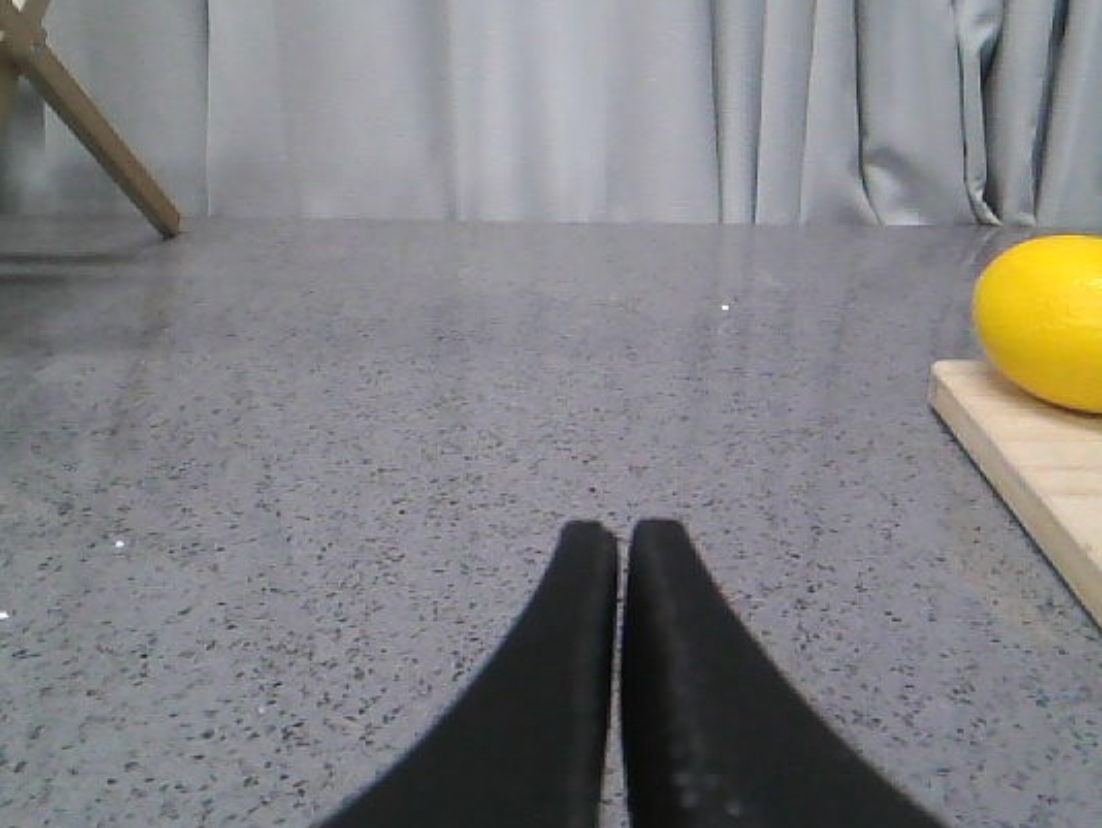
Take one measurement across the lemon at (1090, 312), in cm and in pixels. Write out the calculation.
Physical size ~ 6.6 cm
Edge pixels: (1090, 236), (1090, 414)
Apparent size = 414 - 236 = 178 px
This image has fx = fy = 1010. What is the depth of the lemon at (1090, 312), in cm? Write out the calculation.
Depth = focal length * physical size / apparent size = 1010 * 6.6 / 178 = 37.4 cm
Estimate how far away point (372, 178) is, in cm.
74.4
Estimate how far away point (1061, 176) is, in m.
0.746
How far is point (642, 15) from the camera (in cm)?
71.1
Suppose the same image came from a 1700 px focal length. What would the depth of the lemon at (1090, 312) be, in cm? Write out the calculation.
Depth = focal length * physical size / apparent size = 1700 * 6.6 / 178 = 63.0 cm
